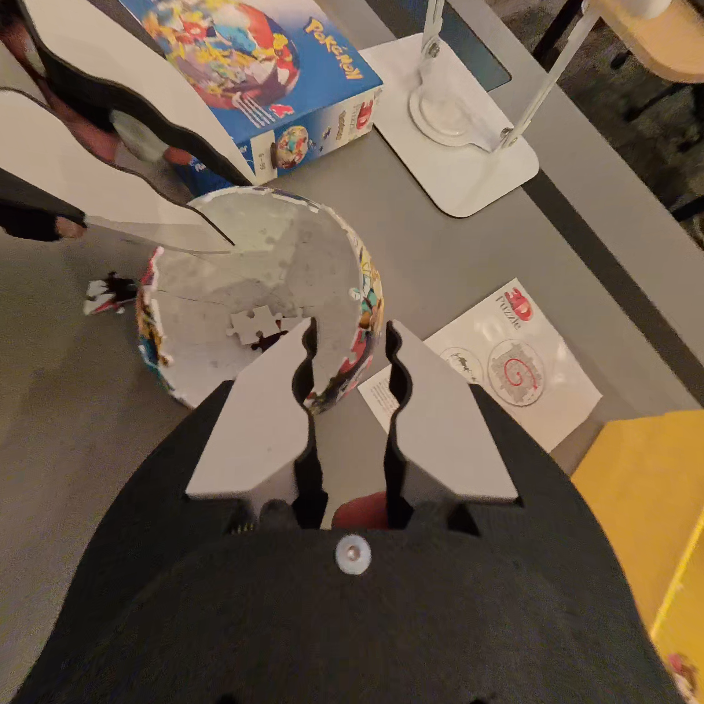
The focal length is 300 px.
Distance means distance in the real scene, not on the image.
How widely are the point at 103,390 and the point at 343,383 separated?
0.595ft

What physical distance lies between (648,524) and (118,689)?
26.6 centimetres

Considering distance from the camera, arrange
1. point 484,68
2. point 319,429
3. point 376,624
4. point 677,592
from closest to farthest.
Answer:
point 376,624 < point 319,429 < point 677,592 < point 484,68

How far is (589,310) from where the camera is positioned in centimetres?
32.4

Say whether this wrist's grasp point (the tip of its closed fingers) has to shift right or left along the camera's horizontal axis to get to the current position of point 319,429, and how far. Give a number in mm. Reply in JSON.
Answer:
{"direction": "left", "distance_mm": 26}

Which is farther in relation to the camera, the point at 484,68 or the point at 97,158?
the point at 484,68

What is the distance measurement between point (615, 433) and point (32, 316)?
0.479 metres

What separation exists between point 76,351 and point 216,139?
17.7 cm

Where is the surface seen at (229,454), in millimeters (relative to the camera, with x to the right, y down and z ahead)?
(-29, 25, 70)

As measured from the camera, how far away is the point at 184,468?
0.220 ft

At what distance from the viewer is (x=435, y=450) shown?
7.2 cm

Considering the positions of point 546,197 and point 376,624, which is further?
point 546,197

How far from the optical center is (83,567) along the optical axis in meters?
0.051

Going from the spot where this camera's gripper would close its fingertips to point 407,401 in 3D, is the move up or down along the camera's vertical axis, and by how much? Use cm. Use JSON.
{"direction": "down", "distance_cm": 2.9}

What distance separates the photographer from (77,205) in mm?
110

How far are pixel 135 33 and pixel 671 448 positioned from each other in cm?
38.5

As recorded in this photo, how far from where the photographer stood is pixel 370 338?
13.8 cm

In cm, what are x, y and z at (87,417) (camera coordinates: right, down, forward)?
(-17.8, 4.4, 19.9)

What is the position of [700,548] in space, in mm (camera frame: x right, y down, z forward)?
(330, 186, 280)

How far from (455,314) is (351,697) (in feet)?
0.915

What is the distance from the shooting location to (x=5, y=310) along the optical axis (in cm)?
20.3

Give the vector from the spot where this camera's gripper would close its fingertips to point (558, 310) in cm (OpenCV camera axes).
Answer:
(22.0, -3.0, 16.2)

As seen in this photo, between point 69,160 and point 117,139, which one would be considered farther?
point 117,139

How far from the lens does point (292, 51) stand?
0.252 meters

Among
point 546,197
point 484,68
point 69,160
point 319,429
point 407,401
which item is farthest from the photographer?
point 484,68

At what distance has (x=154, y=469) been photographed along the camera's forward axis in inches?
2.63

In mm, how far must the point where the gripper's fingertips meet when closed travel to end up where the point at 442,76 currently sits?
388
